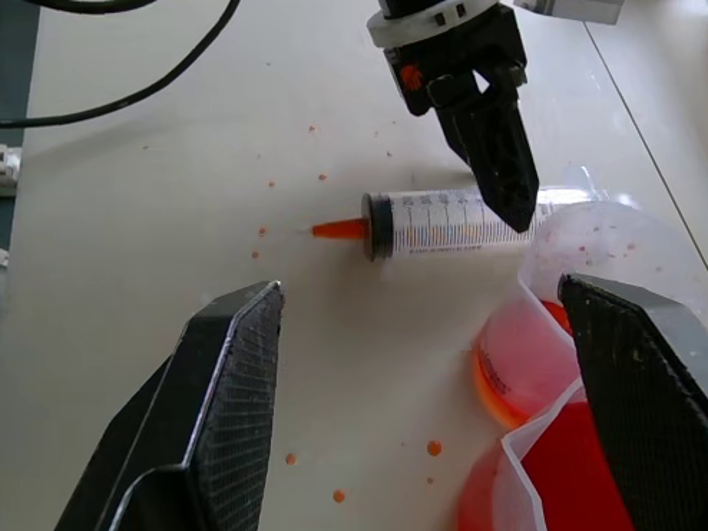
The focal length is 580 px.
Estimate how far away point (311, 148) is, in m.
0.327
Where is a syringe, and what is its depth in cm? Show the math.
Position in the image: (400, 223)
Endpoints: (452, 190), (455, 252)
Size in the image = √((455 − 452)² + (252 − 190)²) = 62 px
Physical size ≈ 3.2 cm
Depth = focal length × physical size ÷ size in the image = 580 × 3.2 ÷ 62 = 29.9 cm
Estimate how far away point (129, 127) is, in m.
0.320
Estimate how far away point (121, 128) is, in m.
0.319
